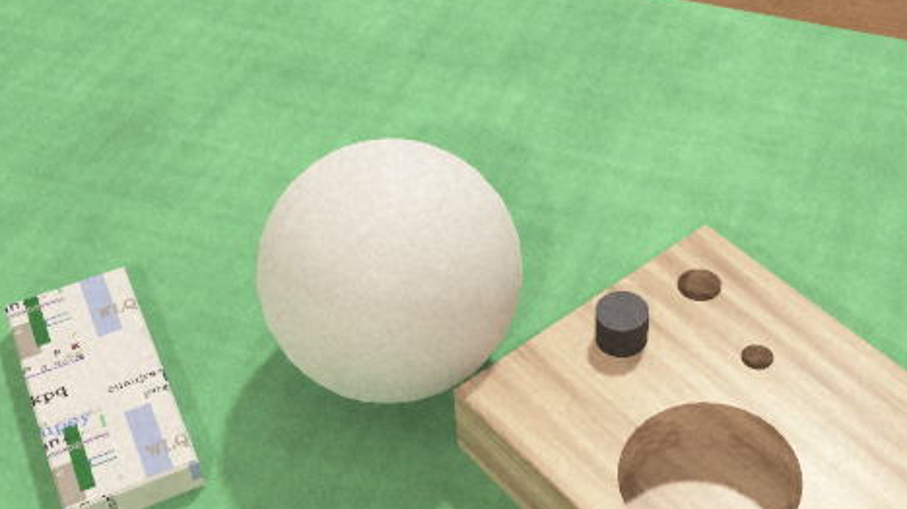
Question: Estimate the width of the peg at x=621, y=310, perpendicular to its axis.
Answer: 1.3 centimeters

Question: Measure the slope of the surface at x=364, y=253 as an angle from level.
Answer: 36°

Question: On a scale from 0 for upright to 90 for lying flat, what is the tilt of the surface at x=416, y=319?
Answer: 25°

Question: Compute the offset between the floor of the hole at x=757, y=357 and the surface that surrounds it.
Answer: 0.8 centimeters

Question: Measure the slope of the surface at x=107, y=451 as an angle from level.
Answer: 0°

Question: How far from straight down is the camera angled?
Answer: 45°

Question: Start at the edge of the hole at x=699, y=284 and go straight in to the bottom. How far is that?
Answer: 1.0 centimeters

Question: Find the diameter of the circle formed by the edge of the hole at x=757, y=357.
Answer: 0.8 centimeters

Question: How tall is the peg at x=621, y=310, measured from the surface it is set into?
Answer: 1.0 centimeters

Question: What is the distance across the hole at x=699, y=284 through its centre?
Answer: 1.2 centimeters

